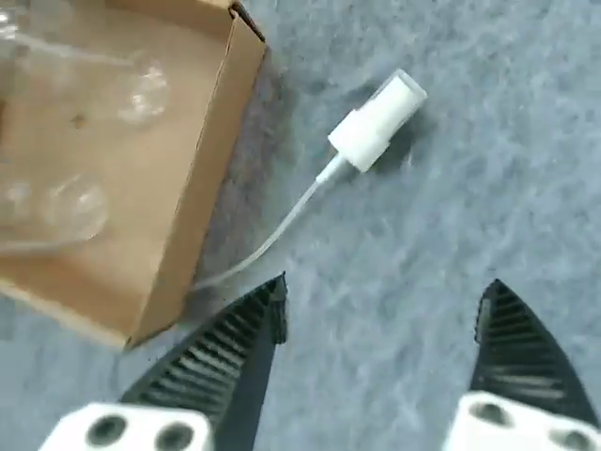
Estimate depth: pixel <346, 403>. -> 20.7 centimeters.
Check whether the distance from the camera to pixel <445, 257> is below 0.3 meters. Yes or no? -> Yes.
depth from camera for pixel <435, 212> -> 19.3 centimeters.
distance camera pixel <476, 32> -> 18.5 centimeters.
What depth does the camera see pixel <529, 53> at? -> 18.1 centimeters.
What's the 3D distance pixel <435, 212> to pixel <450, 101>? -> 5.0 centimeters.
